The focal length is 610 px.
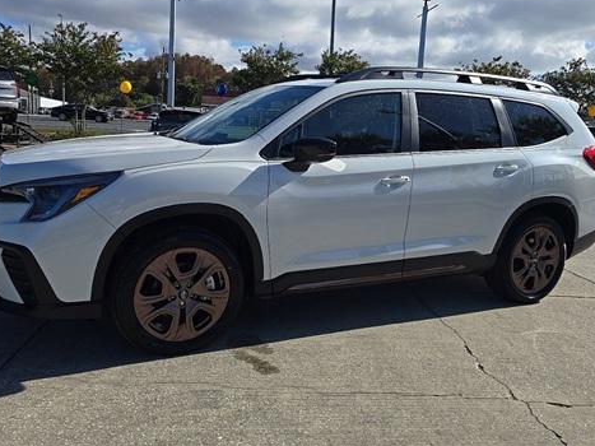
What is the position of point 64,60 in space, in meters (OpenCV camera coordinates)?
(-8.92, -6.22, 23.10)

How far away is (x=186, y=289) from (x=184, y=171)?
2.45 feet

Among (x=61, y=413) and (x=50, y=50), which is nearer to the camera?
(x=61, y=413)

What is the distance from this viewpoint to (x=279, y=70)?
30150 mm

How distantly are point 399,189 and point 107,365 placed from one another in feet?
7.45

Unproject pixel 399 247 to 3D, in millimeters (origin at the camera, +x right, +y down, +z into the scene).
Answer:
(748, 181, 4462)

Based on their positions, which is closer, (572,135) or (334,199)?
(334,199)

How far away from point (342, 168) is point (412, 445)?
6.10 ft

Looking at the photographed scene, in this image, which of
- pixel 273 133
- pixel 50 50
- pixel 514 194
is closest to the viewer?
pixel 273 133

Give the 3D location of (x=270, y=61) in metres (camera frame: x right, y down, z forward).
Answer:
(-1.34, -8.06, 30.14)

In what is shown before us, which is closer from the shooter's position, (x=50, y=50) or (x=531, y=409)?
(x=531, y=409)

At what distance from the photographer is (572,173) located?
521cm

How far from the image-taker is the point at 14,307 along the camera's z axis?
359 centimetres

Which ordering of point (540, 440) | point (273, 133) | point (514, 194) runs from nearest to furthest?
point (540, 440)
point (273, 133)
point (514, 194)

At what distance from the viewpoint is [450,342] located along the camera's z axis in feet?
14.3

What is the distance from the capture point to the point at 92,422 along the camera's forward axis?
3089mm

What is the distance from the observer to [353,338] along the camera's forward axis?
435cm

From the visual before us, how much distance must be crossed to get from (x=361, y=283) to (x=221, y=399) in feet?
4.72

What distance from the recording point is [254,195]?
12.6ft

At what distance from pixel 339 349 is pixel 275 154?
138 cm

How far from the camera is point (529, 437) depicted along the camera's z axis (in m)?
3.15

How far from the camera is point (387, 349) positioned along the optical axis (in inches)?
164

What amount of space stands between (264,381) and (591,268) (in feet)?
15.6
